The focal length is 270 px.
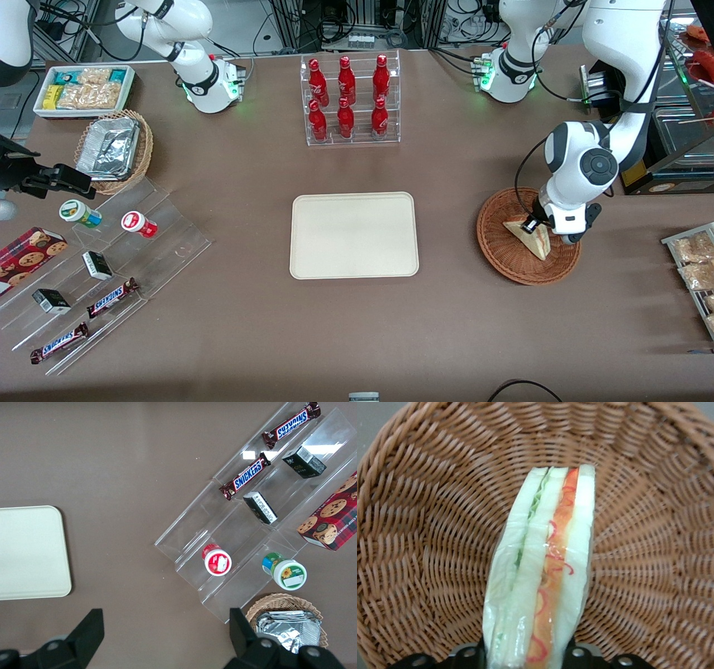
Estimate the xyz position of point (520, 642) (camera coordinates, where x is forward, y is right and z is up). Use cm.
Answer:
(12.5, -0.7, -5.0)

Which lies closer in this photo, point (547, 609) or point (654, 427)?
point (547, 609)

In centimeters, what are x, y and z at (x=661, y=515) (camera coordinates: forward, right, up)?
(21.3, 10.1, 1.6)

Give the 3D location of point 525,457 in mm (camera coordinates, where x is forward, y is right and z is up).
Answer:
(219, -7, 61)

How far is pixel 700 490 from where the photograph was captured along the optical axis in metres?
0.18

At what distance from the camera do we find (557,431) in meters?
0.21

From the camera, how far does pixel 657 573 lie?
21.6 cm

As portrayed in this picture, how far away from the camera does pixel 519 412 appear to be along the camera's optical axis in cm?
20.0

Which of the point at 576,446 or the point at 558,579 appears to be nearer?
the point at 558,579

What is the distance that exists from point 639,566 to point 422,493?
0.18 metres

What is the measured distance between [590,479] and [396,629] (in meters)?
0.19

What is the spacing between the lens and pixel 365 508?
0.20 meters

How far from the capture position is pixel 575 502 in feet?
0.53

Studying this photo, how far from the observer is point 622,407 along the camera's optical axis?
181 millimetres

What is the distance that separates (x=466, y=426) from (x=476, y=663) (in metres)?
0.16

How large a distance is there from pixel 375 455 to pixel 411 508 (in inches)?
1.89

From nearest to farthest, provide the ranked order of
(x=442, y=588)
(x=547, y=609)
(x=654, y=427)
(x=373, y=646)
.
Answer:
1. (x=547, y=609)
2. (x=654, y=427)
3. (x=373, y=646)
4. (x=442, y=588)

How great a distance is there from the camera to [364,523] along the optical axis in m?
0.20

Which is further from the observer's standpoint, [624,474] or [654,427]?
[624,474]

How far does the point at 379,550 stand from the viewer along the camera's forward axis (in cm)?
21.3

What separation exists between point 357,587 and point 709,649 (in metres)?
0.26

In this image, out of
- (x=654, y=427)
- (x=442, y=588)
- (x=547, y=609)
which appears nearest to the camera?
(x=547, y=609)
